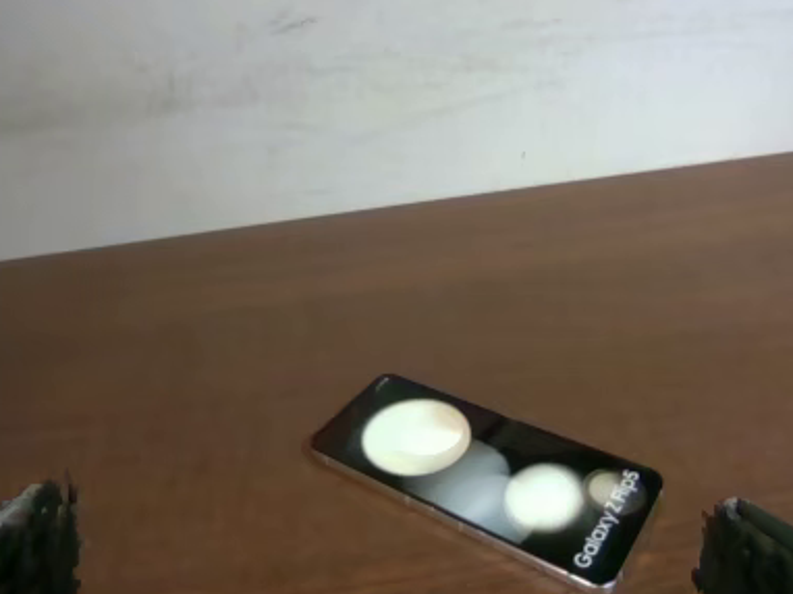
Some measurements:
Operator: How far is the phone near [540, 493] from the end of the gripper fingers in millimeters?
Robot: 228
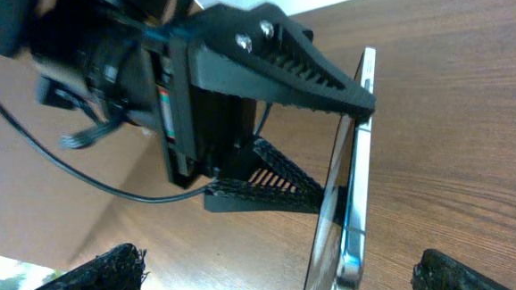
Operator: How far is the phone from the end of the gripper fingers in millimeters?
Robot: 20
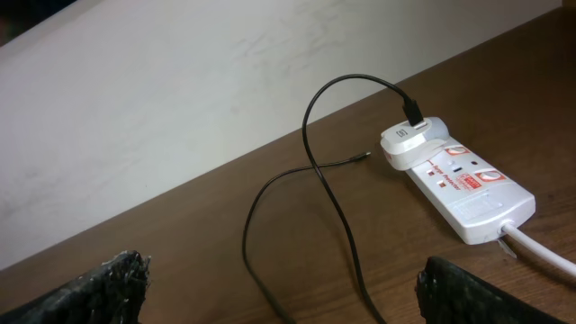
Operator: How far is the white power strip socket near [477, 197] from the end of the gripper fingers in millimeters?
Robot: 239
